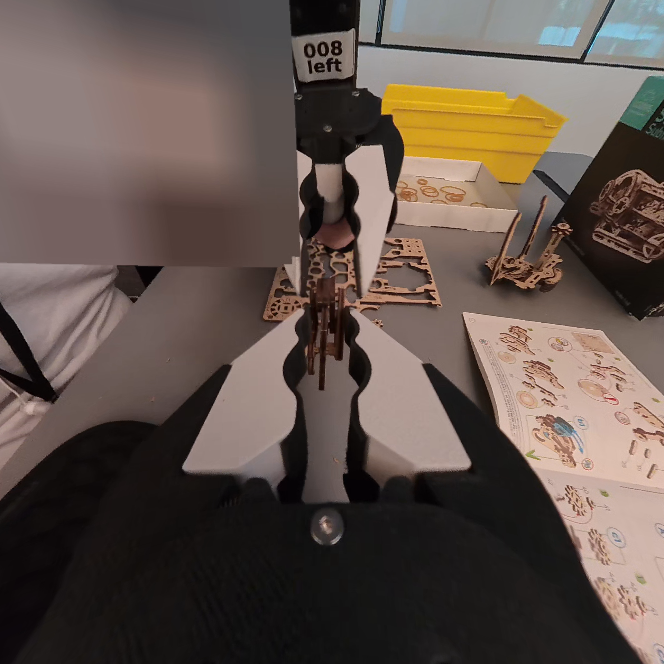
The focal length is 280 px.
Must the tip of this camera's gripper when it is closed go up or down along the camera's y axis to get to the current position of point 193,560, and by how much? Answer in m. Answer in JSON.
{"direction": "down", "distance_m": 0.051}

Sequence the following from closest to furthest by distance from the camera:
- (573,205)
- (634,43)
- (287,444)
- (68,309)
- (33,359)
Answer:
(287,444)
(33,359)
(68,309)
(573,205)
(634,43)

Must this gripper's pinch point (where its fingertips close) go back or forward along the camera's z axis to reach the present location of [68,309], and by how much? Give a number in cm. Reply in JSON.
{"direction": "forward", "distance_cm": 10.9}

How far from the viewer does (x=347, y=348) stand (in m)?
0.253

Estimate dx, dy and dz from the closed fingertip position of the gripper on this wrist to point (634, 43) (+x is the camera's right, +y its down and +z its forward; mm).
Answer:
(2198, -2085, 1870)

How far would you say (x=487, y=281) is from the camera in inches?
13.04

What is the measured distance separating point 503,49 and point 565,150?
0.980 metres

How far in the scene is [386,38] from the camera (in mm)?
2089

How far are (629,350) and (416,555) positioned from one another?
35.5 cm

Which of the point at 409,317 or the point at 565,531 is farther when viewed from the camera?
the point at 409,317

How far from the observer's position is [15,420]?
23.0cm

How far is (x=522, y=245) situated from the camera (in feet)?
1.270

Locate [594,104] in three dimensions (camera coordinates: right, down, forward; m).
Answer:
(2.081, -1.801, 2.210)

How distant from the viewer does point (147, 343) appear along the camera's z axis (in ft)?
0.821

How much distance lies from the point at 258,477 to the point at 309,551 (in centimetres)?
2.3

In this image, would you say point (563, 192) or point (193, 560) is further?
point (563, 192)

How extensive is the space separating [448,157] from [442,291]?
1.097 feet

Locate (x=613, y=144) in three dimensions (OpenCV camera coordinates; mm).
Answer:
(333, -221, 329)

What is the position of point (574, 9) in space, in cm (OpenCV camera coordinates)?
(167.9, -223.2, 192.8)

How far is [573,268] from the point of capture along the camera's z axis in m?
0.356

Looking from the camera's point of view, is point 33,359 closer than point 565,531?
No

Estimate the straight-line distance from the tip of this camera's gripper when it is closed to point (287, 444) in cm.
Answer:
9.4

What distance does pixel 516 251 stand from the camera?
0.375 metres

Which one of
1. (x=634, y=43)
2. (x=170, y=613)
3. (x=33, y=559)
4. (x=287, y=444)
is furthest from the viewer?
(x=634, y=43)

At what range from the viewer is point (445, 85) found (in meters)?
2.199

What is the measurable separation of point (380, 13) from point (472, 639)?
3.067 metres

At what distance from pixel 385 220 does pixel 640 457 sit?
0.788 feet
